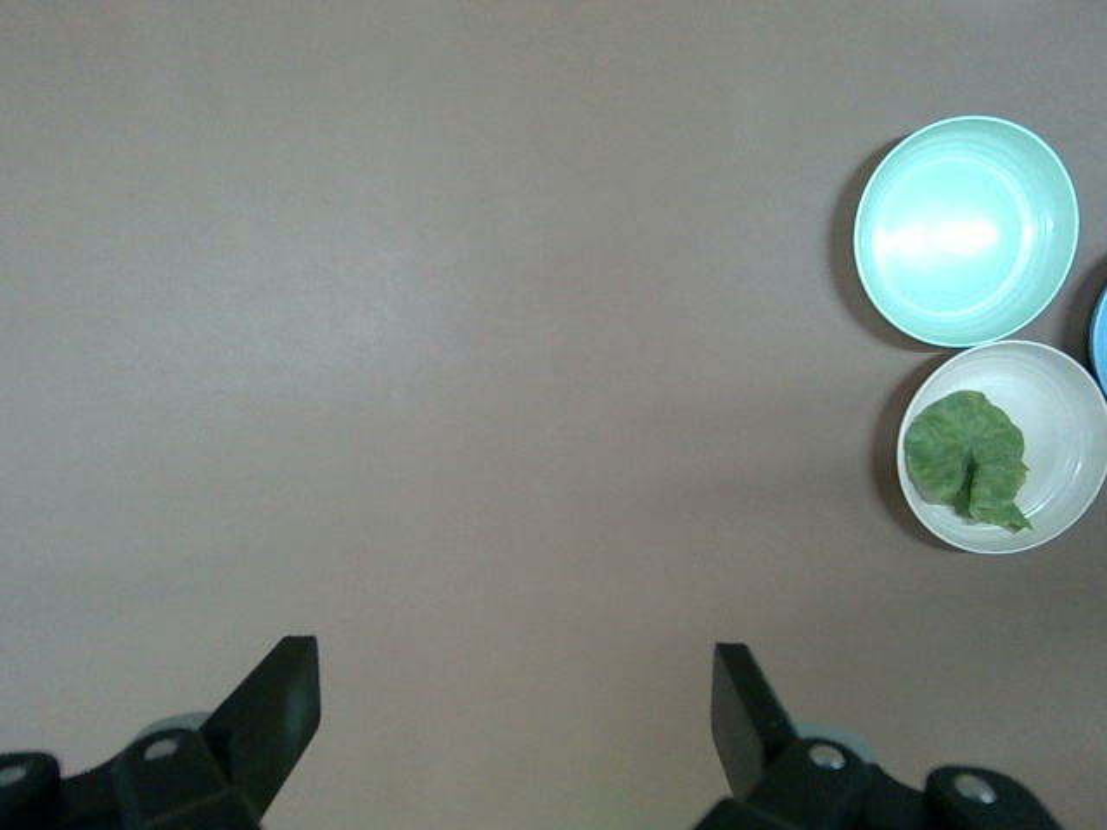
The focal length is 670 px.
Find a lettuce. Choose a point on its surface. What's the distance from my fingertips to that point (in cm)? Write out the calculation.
Where the fingertips would meet: pixel (517, 675), depth ≈ 16.4 cm
Lettuce: pixel (966, 455), depth ≈ 61.2 cm
Ahead = object depth - fingertip depth = 61.2 - 16.4 = 44.8 cm
Right of the fingertips ≈ 38.5 cm
Down from the fingertips ≈ -3.2 cm
Distance = sqrt(ahead^2 + right^2 + down^2) = sqrt(44.8^2 + 38.5^2 + (-3.2)^2) = 59.2 cm
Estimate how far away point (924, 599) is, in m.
0.649
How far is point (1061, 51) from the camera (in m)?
0.591
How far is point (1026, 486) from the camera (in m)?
0.625
